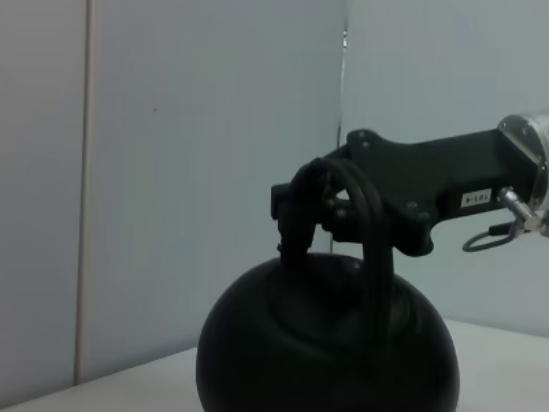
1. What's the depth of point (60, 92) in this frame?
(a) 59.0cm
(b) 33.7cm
(a) 59.0cm
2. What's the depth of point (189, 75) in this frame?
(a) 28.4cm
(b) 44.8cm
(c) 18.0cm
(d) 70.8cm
(d) 70.8cm
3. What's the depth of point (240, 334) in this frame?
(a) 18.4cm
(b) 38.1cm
(b) 38.1cm
